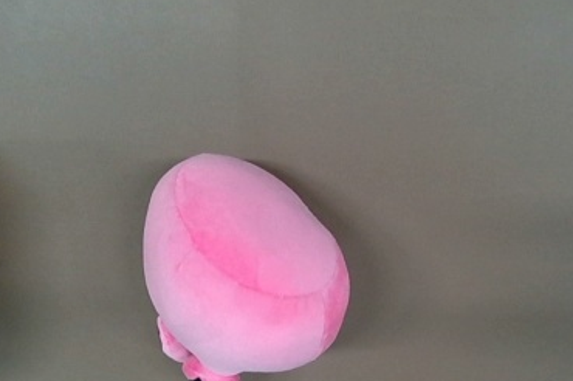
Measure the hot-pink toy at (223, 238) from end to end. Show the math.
Actual size ≈ 18.5 cm
Endpoints: (186, 159), (285, 371)
Apparent size = √((285 − 186)² + (371 − 159)²) = 234 px
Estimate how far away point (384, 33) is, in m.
0.501
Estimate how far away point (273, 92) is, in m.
0.520
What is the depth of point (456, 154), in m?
0.530
